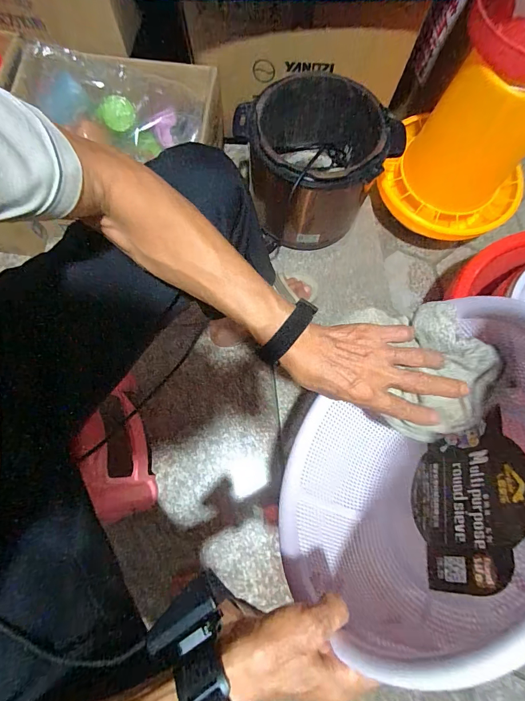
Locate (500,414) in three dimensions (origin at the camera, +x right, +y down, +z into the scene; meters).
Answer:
(0.260, 0.070, 0.386)

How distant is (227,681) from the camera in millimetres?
256

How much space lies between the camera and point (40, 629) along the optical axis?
0.336 m

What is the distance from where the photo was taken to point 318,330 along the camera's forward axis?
36.8 centimetres

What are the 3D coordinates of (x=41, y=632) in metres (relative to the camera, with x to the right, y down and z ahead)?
(-0.210, 0.267, 0.335)

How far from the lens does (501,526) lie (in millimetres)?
333

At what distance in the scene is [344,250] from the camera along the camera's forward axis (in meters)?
0.888

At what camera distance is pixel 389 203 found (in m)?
0.855

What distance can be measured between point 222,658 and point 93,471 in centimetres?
37.3

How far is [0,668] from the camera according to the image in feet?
1.008

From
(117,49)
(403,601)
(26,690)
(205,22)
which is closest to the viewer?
(26,690)

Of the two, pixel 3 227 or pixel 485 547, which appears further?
pixel 3 227

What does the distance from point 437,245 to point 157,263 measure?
0.854m

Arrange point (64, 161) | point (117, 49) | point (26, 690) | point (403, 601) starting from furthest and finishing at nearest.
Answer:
point (117, 49), point (403, 601), point (26, 690), point (64, 161)

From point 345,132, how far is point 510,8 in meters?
0.307

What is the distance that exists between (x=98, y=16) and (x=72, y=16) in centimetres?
5.4

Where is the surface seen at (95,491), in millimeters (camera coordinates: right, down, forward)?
(-261, 220, 551)

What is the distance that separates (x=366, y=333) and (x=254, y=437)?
1.631 ft

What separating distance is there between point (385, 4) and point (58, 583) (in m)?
0.989

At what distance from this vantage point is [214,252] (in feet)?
1.107

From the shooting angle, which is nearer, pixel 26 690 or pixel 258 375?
pixel 26 690

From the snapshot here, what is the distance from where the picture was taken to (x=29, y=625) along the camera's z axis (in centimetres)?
33.7

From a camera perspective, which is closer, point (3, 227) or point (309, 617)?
point (309, 617)
